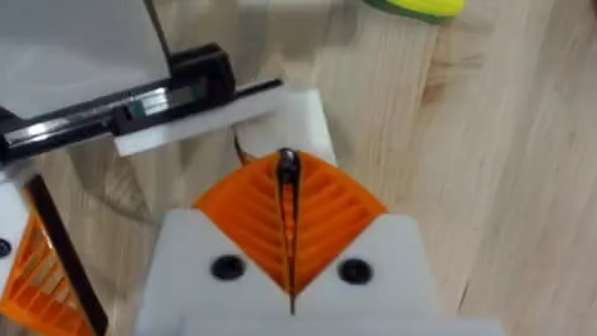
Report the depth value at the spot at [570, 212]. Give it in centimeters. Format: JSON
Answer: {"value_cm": 45.0}
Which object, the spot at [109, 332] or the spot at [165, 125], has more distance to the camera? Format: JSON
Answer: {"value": "spot at [109, 332]"}
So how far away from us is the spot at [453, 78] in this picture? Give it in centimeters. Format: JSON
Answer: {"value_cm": 39.3}
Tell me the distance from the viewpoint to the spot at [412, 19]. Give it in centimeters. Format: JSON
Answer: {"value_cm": 37.4}
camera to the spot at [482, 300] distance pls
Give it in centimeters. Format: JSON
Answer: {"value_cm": 46.4}
